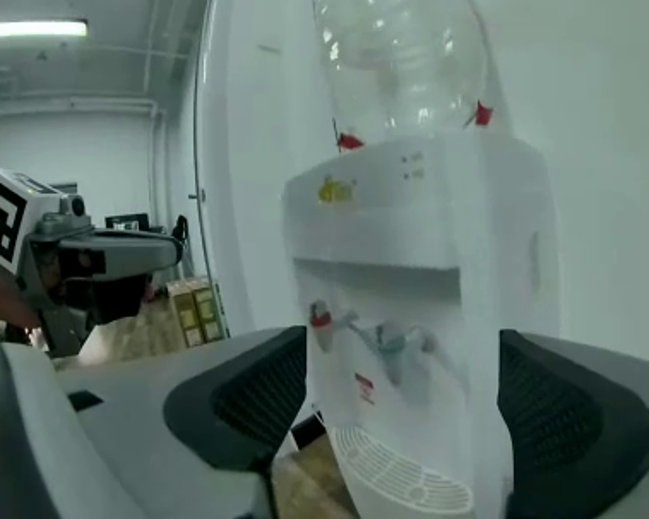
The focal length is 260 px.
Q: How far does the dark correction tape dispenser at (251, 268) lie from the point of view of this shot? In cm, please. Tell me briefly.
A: I don't see the dark correction tape dispenser anywhere in the frame.
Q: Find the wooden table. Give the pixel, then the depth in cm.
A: This image doesn't seem to have a wooden table in it.
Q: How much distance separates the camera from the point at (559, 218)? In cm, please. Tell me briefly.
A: It's about 28.4 centimeters away.
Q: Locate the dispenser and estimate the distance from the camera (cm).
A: (410, 230), 18.7 centimeters
